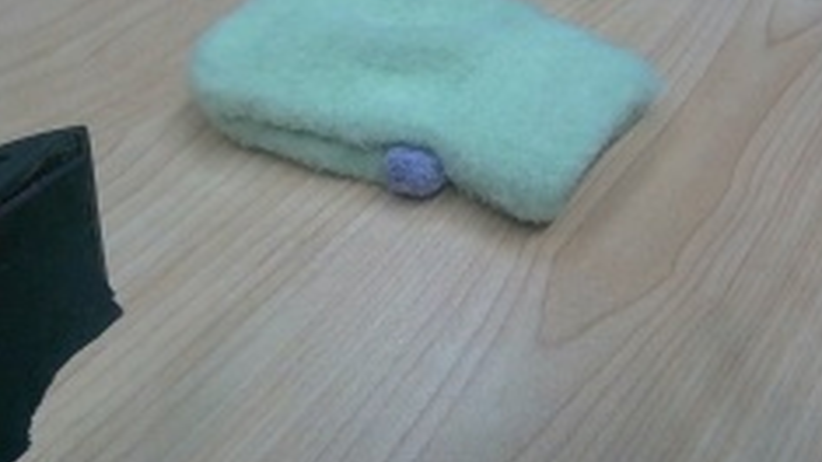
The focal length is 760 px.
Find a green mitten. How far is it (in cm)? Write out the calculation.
Location: (404, 82)
Opposite edges: (226, 20), (615, 135)
Size in the image = √((615 - 226)² + (135 - 20)²) = 406 px
Physical size ≈ 10.7 cm
Distance = focal length · physical size / size in the image = 760 · 10.7 / 406 = 20.0 cm
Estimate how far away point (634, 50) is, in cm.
22.7
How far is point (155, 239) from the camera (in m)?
0.182
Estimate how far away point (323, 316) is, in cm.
16.0
